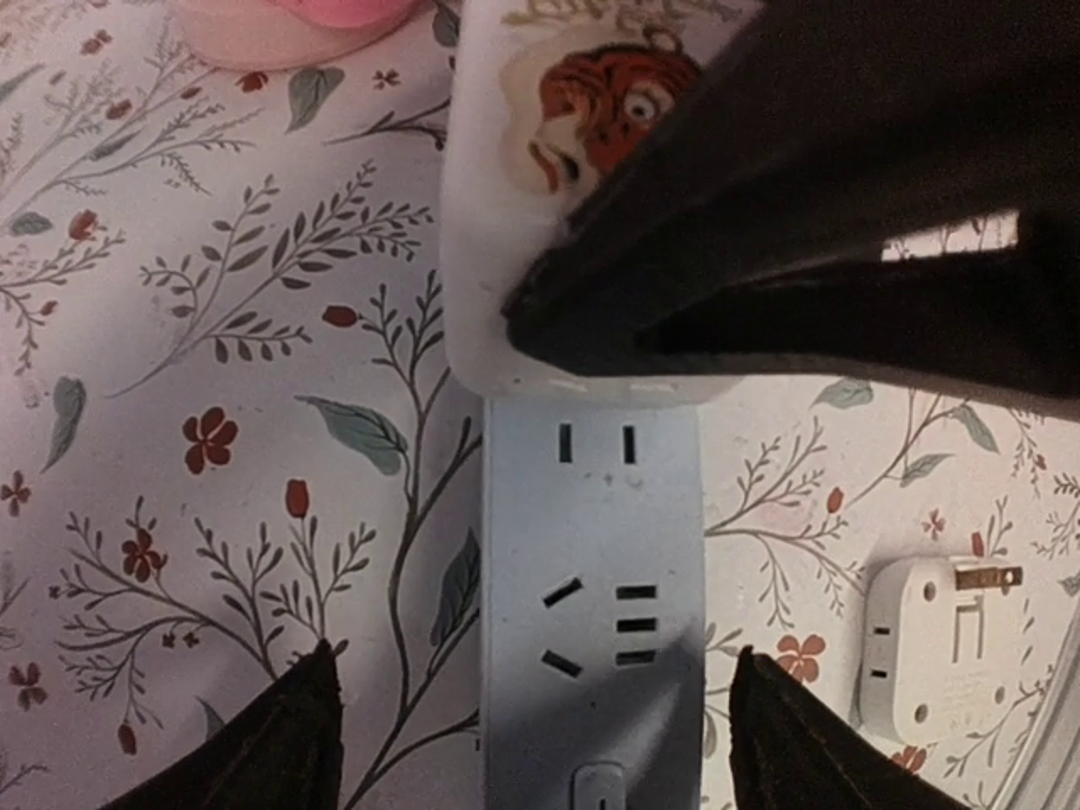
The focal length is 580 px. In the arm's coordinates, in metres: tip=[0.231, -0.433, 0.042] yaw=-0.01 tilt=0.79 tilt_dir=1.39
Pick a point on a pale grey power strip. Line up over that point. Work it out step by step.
Pale grey power strip: pixel (591, 591)
Spot straight below the gripper: (535, 687)
Error right in the picture: about 0.010 m
Error up in the picture: about 0.018 m
Picture right, in the arm's axes = (cos(yaw), sin(yaw)) = (cos(-0.01), sin(-0.01)) = (1.000, -0.010)
Picture up, in the arm's axes = (-sin(yaw), cos(yaw)) = (0.010, 1.000)
Move = error right * picture right + error up * picture up = 0.010 * (1.000, -0.010) + 0.018 * (0.010, 1.000) = (0.010, 0.018) m
Target = tip + move = (0.231, -0.433) + (0.010, 0.018) = (0.241, -0.415) m
Length of the move = sqrt(0.010^2 + 0.018^2) = 0.021 m
Already lined up (within 0.02 m)? 0.021 >= 0.02, so no
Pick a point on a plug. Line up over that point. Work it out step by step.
Plug: pixel (557, 186)
Spot straight below the gripper: (535, 687)
Error right in the picture: about -0.008 m (as if seen from straight overhead; perspective puts the point's pixel right of the landing spot)
Error up in the picture: about 0.058 m
Picture right, in the arm's axes = (cos(yaw), sin(yaw)) = (cos(-0.01), sin(-0.01)) = (1.000, -0.010)
Picture up, in the arm's axes = (-sin(yaw), cos(yaw)) = (0.010, 1.000)
Move = error right * picture right + error up * picture up = -0.008 * (1.000, -0.010) + 0.058 * (0.010, 1.000) = (-0.007, 0.058) m
Target = tip + move = (0.231, -0.433) + (-0.007, 0.058) = (0.224, -0.375) m
Length of the move = sqrt((-0.007)^2 + 0.058^2) = 0.058 m
Already lined up (within 0.02 m)? 0.058 >= 0.02, so no
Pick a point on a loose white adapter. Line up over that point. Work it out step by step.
Loose white adapter: pixel (937, 650)
Spot straight below the gripper: (535, 687)
Error right in the picture: about 0.119 m
Error up in the picture: about -0.010 m (as if seen from straight overhead; perspective puts the point's pixel above the landing spot)
Picture right, in the arm's axes = (cos(yaw), sin(yaw)) = (cos(-0.01), sin(-0.01)) = (1.000, -0.010)
Picture up, in the arm's axes = (-sin(yaw), cos(yaw)) = (0.010, 1.000)
Move = error right * picture right + error up * picture up = 0.119 * (1.000, -0.010) + (-0.010) * (0.010, 1.000) = (0.119, -0.011) m
Target = tip + move = (0.231, -0.433) + (0.119, -0.011) = (0.350, -0.444) m
Length of the move = sqrt(0.119^2 + (-0.011)^2) = 0.120 m
Already lined up (within 0.02 m)? 0.120 >= 0.02, so no
